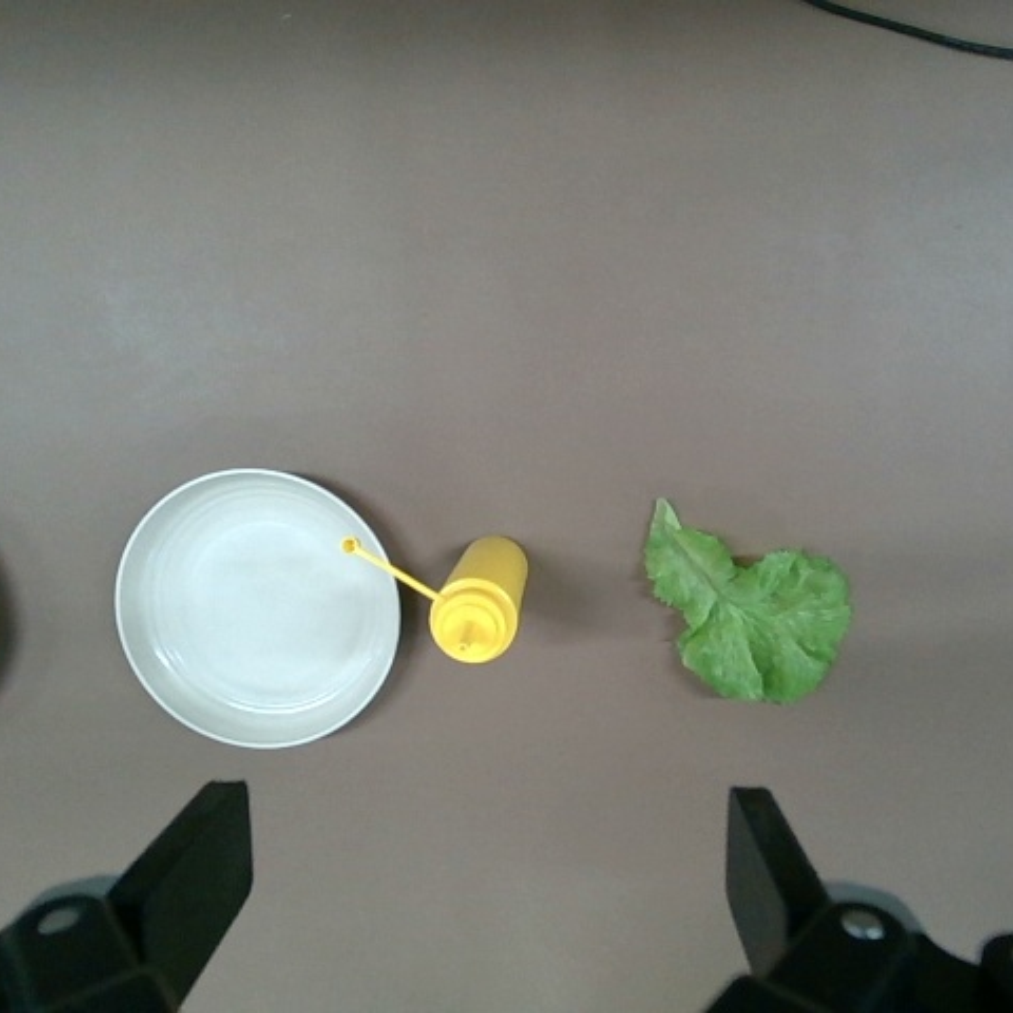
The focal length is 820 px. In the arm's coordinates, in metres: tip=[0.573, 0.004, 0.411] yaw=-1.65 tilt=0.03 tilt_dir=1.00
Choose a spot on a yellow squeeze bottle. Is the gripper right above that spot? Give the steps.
Yellow squeeze bottle: pixel (475, 610)
Going straight down, the gripper lands at: (547, 535)
Gap right in the image ~ -0.035 m
Gap up in the image ~ -0.020 m
Image right, in the arm's axes = (cos(yaw), sin(yaw)) = (cos(-1.65), sin(-1.65)) = (-0.079, -0.997)
Image up, in the arm's axes = (-sin(yaw), cos(yaw)) = (0.997, -0.079)
Move = gap right * image right + gap up * image up = -0.035 * (-0.079, -0.997) + (-0.020) * (0.997, -0.079) = (-0.017, 0.036) m
New position = tip + move = (0.573, 0.004) + (-0.017, 0.036) = (0.556, 0.040) m
Length of the move = sqrt((-0.017)**2 + 0.036**2) = 0.040 m
Lined up (within 0.02 m)? 0.040 >= 0.02, so no
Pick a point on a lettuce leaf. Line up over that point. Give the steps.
Lettuce leaf: pixel (767, 623)
Going straight down, the gripper lands at: (547, 535)
Gap right in the image ~ 0.152 m
Gap up in the image ~ -0.062 m
Image right, in the arm's axes = (cos(yaw), sin(yaw)) = (cos(-1.65), sin(-1.65)) = (-0.079, -0.997)
Image up, in the arm's axes = (-sin(yaw), cos(yaw)) = (0.997, -0.079)
Move = gap right * image right + gap up * image up = 0.152 * (-0.079, -0.997) + (-0.062) * (0.997, -0.079) = (-0.074, -0.147) m
New position = tip + move = (0.573, 0.004) + (-0.074, -0.147) = (0.499, -0.143) m
Length of the move = sqrt((-0.074)**2 + (-0.147)**2) = 0.165 m
Lined up before moving (within 0.02 m)? 0.165 >= 0.02, so no
